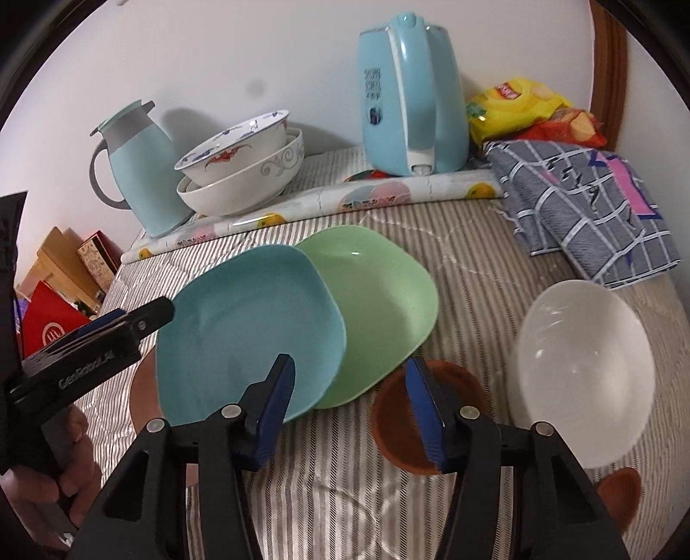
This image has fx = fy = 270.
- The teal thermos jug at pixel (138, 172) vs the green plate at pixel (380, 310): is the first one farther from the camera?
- yes
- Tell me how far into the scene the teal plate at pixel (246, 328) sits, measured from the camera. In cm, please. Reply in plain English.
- The distance from the camera to the teal plate at pixel (246, 328) is 19.1 cm.
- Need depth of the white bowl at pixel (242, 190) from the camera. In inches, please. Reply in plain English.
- In this image, the depth of the white bowl at pixel (242, 190) is roughly 10.6 in.
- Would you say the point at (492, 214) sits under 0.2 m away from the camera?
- no
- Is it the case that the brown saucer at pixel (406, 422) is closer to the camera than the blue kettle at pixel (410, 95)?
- yes
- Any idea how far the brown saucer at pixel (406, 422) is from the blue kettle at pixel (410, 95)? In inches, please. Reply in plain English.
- Measured point to point, the brown saucer at pixel (406, 422) and the blue kettle at pixel (410, 95) are 10.0 in apart.
